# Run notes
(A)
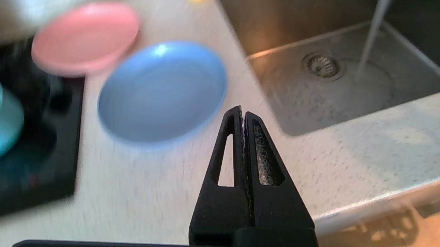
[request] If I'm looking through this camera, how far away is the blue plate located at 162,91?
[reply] 39.1 centimeters
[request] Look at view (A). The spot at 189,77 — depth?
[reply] 39.8 centimeters
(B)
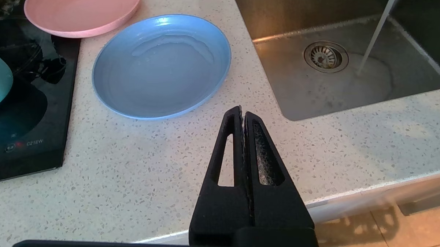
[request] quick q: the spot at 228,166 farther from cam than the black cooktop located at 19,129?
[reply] no
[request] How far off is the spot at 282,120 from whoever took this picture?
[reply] 31.2 centimeters
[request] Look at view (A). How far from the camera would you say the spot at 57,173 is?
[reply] 32.6 centimeters
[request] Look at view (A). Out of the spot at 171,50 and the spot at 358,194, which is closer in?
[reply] the spot at 358,194
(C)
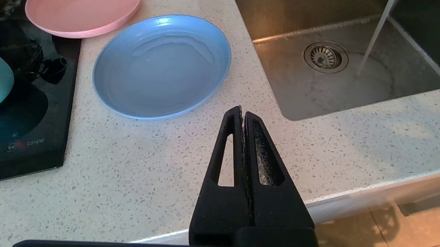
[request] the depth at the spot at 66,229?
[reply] 25.9 centimeters
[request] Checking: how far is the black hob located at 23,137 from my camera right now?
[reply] 31.7 centimeters
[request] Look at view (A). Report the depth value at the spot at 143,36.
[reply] 48.7 centimeters
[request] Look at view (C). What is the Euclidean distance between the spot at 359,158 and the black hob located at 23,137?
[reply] 43.5 centimeters
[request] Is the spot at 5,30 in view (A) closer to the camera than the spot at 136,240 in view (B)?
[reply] no
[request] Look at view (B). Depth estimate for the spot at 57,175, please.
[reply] 29.1 centimeters
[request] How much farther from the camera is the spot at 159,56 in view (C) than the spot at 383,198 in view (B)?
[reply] 7.7 centimeters
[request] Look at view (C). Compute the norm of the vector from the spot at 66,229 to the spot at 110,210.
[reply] 5.0 centimeters
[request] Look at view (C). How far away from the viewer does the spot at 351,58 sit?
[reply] 66.7 centimeters
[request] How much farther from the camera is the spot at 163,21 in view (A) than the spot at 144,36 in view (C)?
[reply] 11.0 centimeters
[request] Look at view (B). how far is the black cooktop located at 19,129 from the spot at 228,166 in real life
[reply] 29.2 centimeters
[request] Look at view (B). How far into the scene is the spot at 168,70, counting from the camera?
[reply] 36.8 centimeters
